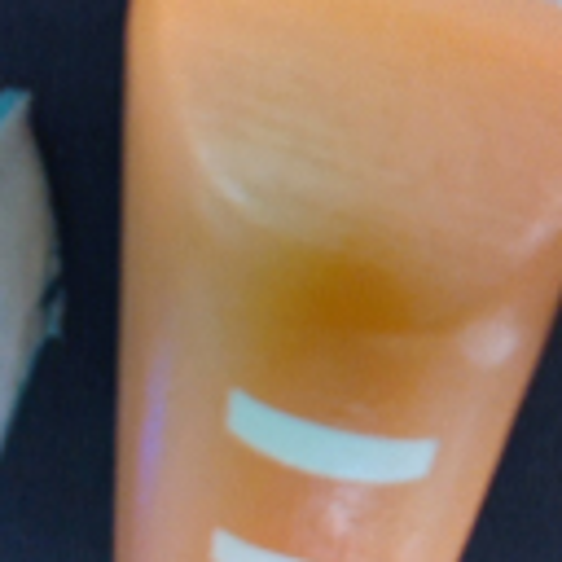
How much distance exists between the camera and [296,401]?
5.3 centimetres

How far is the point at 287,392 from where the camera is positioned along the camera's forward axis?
52 millimetres

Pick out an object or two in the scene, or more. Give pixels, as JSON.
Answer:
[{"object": "orange ridged bread loaf", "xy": [331, 265]}]
